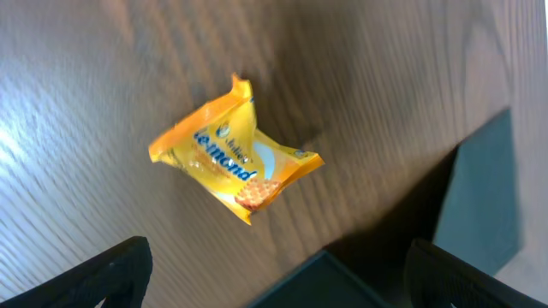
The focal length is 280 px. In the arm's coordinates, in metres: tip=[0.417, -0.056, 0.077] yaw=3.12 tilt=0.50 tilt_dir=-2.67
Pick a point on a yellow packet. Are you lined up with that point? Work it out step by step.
Yellow packet: at (216, 145)
Where the gripper would land: (223, 192)
Offset right in the image ≈ -0.005 m
Offset up in the image ≈ 0.027 m
Image right, in the arm's axes = (cos(yaw), sin(yaw)) = (cos(3.12), sin(3.12)) = (-1.000, 0.022)
Image up, in the arm's axes = (-sin(yaw), cos(yaw)) = (-0.022, -1.000)
Move = offset right × image right + offset up × image up = -0.005 × (-1.000, 0.022) + 0.027 × (-0.022, -1.000) = (0.004, -0.027) m
Target = tip + move = (0.417, -0.056) + (0.004, -0.027) = (0.421, -0.083) m
Length of the move = √(0.004² + (-0.027)²) = 0.027 m
Lined up (within 0.02 m)? 0.027 ≥ 0.02, so no
